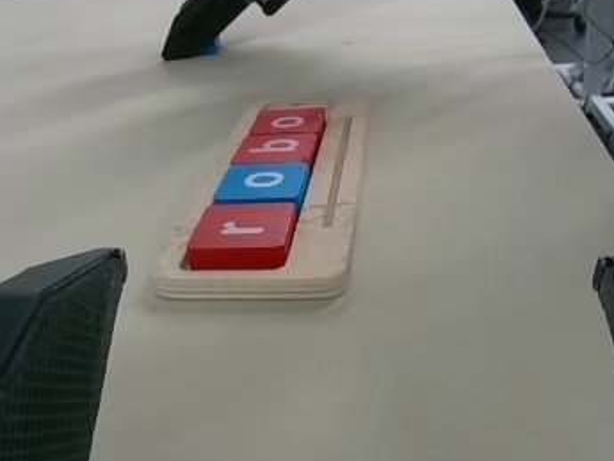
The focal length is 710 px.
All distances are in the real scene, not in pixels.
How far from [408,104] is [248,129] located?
0.08 meters

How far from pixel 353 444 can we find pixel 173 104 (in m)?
0.26

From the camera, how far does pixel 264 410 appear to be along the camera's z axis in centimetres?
16.3

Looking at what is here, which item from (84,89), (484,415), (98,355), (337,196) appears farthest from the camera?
(84,89)

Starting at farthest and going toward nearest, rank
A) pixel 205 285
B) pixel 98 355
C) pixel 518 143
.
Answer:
pixel 518 143 → pixel 205 285 → pixel 98 355

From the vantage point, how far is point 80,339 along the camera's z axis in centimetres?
8.4

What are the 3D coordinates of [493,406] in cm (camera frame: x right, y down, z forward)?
(4.1, 3.9, 15.5)

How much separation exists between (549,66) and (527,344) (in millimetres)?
242

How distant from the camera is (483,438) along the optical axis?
14.7 cm

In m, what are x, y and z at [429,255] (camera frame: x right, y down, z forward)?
(0.038, 0.008, 0.219)

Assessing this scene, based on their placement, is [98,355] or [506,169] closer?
[98,355]

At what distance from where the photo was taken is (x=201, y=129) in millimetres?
334

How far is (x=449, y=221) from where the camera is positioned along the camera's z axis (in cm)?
23.6

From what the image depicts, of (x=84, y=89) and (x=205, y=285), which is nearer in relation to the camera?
(x=205, y=285)

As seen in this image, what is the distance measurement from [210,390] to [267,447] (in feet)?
0.08

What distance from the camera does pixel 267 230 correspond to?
0.717ft

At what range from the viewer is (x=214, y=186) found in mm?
261

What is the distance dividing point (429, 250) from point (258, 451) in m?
0.10

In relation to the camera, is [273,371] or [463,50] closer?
[273,371]

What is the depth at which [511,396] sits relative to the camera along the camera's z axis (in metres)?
0.16

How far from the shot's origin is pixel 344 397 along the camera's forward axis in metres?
0.16

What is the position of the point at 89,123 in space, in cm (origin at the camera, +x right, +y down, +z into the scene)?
(-11.0, -5.4, 35.5)

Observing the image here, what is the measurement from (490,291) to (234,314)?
73mm
